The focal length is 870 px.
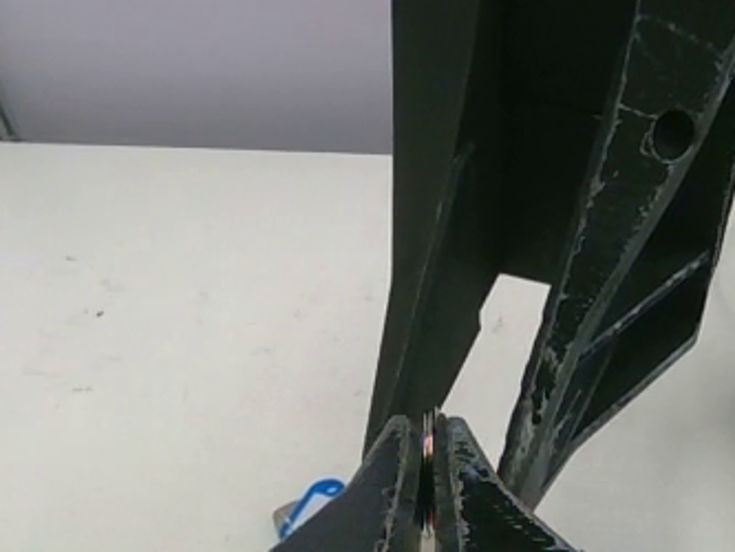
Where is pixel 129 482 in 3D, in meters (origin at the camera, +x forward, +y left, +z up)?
(0.480, 0.131, -0.114)

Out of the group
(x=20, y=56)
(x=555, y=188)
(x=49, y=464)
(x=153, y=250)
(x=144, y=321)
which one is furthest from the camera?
(x=20, y=56)

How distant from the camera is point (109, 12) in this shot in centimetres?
79.4

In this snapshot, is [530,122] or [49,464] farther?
[49,464]

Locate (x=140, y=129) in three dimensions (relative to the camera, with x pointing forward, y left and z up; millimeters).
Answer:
(862, 217, 140)

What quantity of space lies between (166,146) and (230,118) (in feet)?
0.27

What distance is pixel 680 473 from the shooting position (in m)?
0.43

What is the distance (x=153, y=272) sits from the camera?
63.5 cm

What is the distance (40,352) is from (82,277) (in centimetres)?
8.0

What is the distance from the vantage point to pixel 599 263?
158 millimetres

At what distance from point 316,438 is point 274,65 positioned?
0.40m

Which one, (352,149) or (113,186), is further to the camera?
(352,149)

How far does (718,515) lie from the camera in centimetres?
40.8

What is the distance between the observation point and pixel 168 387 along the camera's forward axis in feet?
1.76

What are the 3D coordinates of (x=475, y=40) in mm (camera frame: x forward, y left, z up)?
(169, -21, 45)

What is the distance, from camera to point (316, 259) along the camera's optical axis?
62.1cm

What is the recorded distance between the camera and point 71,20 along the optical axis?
0.81 m

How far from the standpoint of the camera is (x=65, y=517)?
0.47 m

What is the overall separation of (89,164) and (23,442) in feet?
1.08

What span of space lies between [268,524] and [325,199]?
0.30m

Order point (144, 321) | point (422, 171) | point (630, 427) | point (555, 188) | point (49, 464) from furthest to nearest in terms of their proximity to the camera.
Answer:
point (144, 321) > point (49, 464) > point (630, 427) > point (555, 188) > point (422, 171)

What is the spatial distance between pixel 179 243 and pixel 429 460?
0.56 m

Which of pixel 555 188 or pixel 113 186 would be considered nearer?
pixel 555 188
